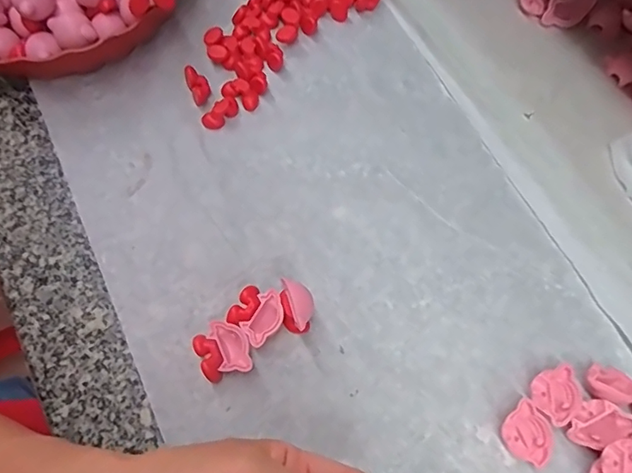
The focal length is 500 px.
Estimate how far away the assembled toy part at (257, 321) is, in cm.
33.2
